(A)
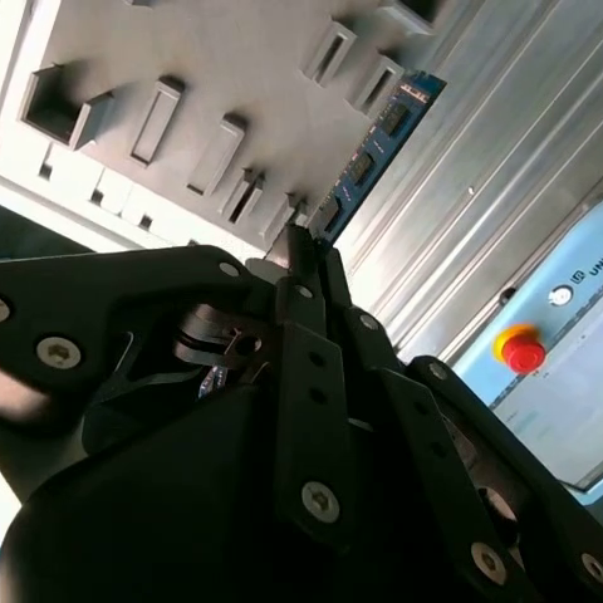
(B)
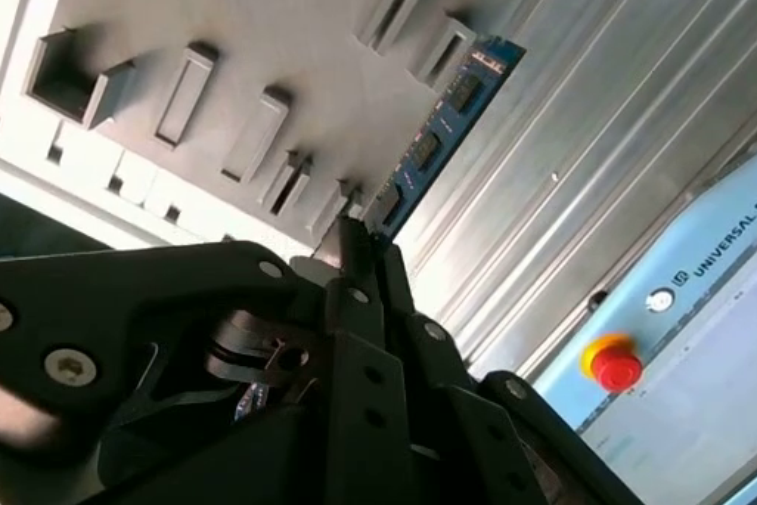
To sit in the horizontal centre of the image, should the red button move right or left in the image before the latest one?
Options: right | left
left
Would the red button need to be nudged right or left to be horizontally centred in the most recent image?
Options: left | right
left
